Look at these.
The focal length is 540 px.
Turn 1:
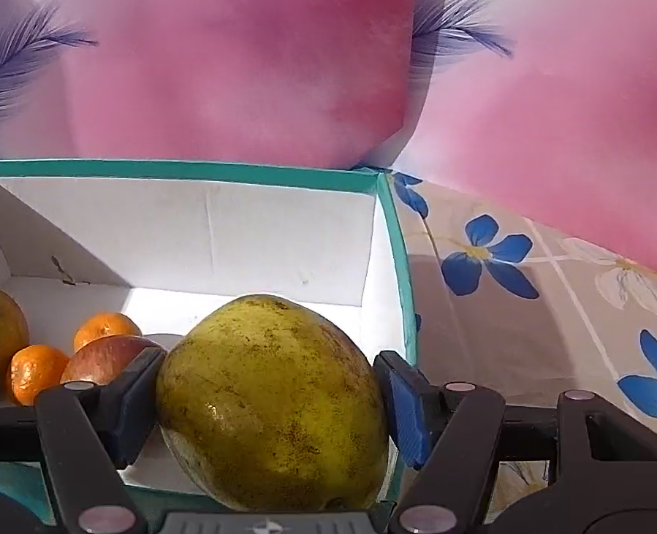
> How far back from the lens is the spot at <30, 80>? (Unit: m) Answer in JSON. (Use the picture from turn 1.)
{"result_m": 0.400}
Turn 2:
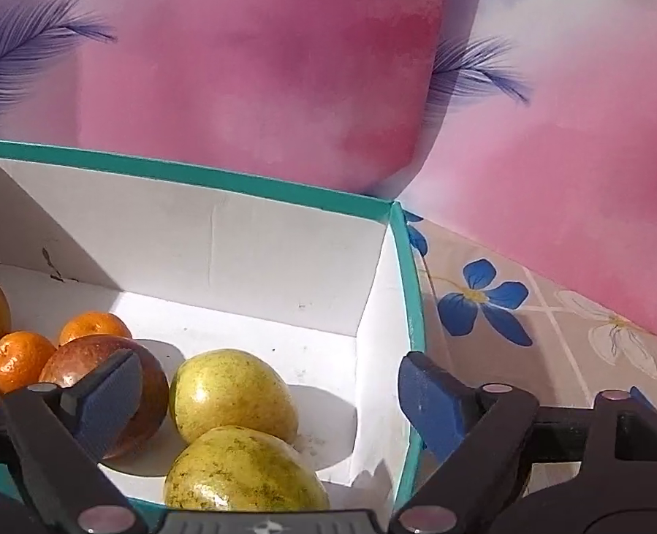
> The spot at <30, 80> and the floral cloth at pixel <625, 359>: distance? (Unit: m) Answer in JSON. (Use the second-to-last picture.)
{"result_m": 0.526}
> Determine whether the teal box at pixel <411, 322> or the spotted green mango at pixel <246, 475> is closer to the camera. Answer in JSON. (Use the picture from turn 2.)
{"result": "spotted green mango"}
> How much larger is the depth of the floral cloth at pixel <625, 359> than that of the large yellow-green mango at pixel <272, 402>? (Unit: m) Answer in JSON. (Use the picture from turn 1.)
{"result_m": 0.242}
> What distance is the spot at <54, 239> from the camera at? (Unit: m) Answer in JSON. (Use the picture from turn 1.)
{"result_m": 0.355}
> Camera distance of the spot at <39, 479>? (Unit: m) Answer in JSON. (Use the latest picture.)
{"result_m": 0.064}
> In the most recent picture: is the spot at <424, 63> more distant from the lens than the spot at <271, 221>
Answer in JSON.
{"result": true}
